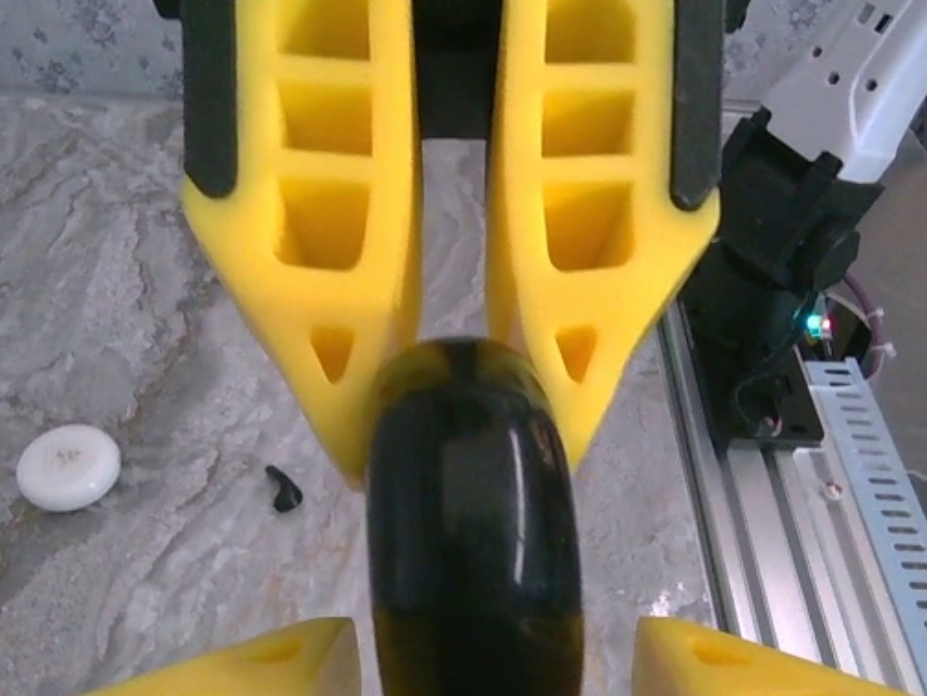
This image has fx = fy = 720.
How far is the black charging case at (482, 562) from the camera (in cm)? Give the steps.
Actual size ≈ 1.9 cm
Edges: (368, 568), (579, 558)
Apparent size = √((579 - 368)² + (568 - 558)²) = 211 px
Depth = focal length · actual size / apparent size = 720 · 1.9 / 211 = 6.5 cm
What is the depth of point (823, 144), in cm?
35.9
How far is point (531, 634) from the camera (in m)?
0.06
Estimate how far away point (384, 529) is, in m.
0.07
